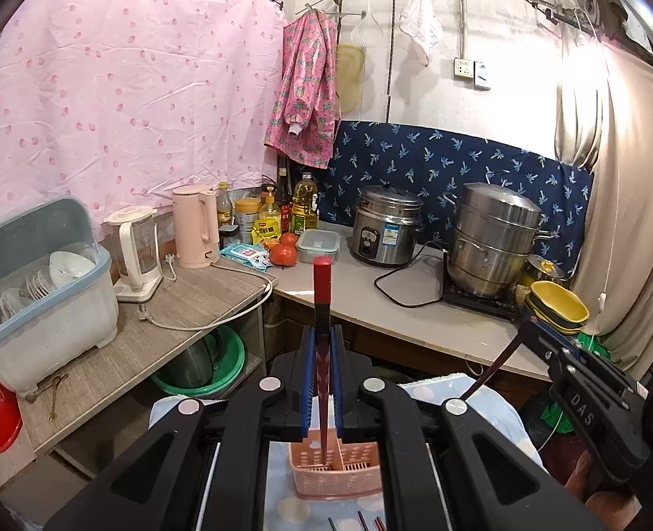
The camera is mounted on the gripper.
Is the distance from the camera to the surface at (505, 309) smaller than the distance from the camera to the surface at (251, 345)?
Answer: Yes
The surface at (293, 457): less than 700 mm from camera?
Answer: Yes
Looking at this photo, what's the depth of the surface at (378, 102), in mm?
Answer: Around 1053 mm
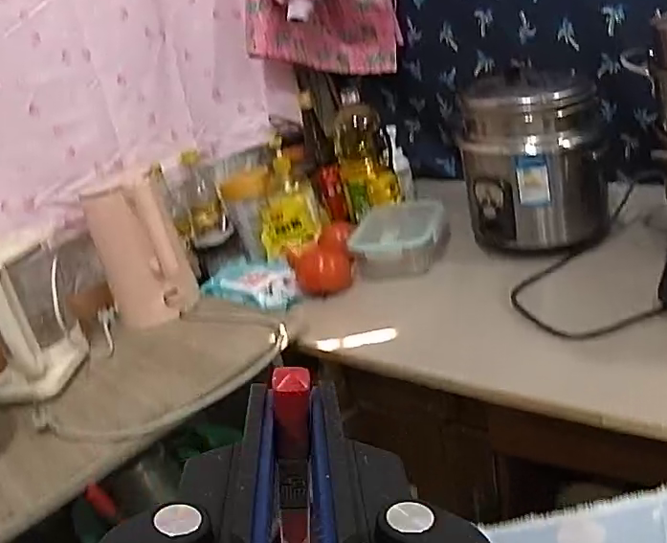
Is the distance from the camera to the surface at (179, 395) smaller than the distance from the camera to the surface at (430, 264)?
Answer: Yes
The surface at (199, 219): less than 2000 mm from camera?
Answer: Yes
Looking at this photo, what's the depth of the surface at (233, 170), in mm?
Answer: Around 1220 mm
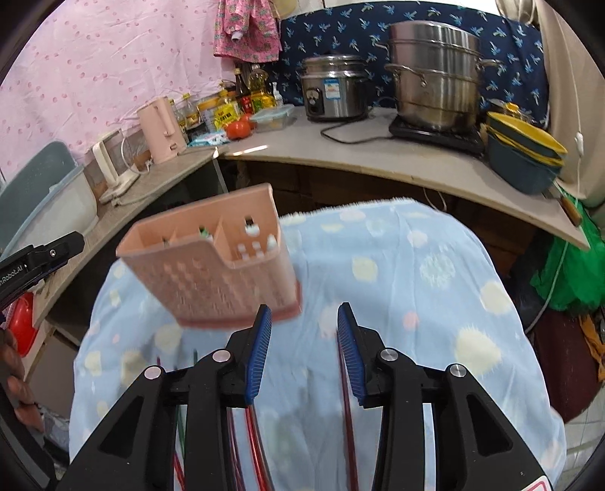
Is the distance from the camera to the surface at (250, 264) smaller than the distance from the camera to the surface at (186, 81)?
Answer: Yes
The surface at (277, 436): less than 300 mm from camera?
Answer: Yes
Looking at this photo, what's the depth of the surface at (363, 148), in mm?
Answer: Around 547 mm
